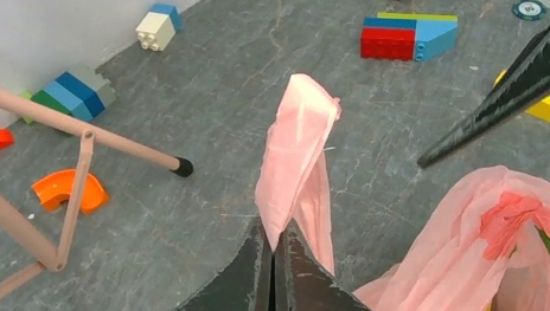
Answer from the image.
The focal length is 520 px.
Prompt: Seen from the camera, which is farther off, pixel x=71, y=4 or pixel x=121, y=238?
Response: pixel x=71, y=4

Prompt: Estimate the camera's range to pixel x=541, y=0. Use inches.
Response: 27.8

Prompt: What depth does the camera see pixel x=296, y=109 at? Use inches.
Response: 4.9

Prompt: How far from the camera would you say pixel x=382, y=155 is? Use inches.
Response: 21.7

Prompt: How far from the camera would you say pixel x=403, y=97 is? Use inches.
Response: 23.4

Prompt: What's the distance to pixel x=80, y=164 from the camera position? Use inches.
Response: 17.4

